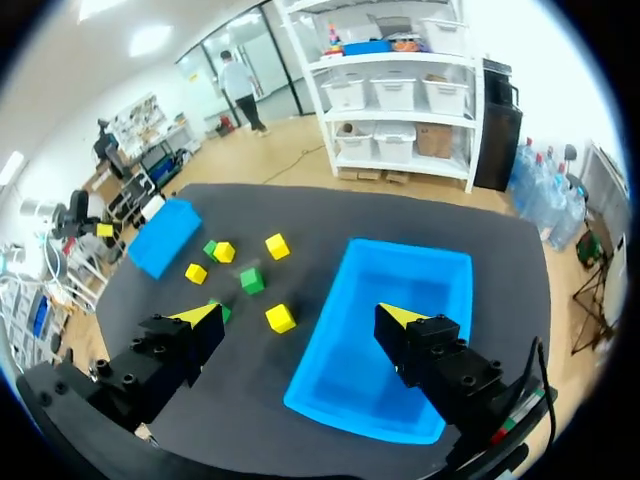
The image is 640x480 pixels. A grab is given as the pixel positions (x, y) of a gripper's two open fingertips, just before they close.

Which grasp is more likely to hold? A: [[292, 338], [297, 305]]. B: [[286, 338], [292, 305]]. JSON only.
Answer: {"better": "B", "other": "slips"}

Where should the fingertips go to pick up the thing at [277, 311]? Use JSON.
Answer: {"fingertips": [[269, 328], [298, 312]]}

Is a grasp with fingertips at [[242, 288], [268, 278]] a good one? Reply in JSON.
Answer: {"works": true}

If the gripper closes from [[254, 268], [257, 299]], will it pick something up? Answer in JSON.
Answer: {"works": true}

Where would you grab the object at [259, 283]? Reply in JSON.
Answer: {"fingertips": [[255, 266], [268, 296]]}

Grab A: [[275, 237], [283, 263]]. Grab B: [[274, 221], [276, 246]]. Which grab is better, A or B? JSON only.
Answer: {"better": "A", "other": "finger_hits_object"}

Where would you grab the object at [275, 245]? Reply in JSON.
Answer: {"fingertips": [[267, 255], [291, 242]]}

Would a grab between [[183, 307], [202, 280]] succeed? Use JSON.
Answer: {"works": false, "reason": "finger_hits_object"}

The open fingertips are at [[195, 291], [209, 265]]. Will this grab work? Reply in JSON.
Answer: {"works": true}

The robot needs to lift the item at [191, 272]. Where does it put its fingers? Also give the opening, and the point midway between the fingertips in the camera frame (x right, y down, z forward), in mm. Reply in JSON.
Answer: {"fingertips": [[201, 264], [201, 287]], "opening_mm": 66, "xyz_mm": [-232, 92, 414]}

